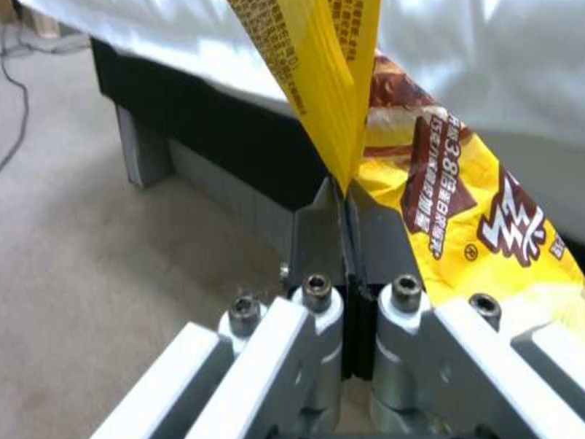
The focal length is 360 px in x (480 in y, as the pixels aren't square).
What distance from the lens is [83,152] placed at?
3.645 feet

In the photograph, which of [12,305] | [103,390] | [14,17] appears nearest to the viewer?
[103,390]

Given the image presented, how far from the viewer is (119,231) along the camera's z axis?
83.9cm

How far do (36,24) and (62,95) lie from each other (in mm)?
948

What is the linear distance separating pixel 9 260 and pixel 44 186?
249 mm

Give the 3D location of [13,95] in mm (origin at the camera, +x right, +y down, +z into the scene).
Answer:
(-1071, -360, 1437)

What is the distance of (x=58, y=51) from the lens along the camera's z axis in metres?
1.863

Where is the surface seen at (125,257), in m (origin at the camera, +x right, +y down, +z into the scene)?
(-0.348, 0.059, 0.778)

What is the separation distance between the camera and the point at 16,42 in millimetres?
1940

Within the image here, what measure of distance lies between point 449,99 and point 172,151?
824 millimetres

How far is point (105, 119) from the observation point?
4.197 ft

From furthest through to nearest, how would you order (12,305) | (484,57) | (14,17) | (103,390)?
1. (14,17)
2. (12,305)
3. (103,390)
4. (484,57)

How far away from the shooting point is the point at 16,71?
163.4cm

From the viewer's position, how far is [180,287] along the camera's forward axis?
0.714 metres

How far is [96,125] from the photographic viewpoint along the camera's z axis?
124.9 centimetres

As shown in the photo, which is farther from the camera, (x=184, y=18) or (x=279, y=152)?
(x=279, y=152)

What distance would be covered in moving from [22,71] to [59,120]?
57.5 cm

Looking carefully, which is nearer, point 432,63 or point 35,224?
point 432,63

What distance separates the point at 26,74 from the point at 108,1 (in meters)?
1.453

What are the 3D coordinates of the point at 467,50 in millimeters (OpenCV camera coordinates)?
(121, -87, 238)

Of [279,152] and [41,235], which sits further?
[41,235]

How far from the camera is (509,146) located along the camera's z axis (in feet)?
0.839

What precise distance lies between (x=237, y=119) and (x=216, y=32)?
173mm
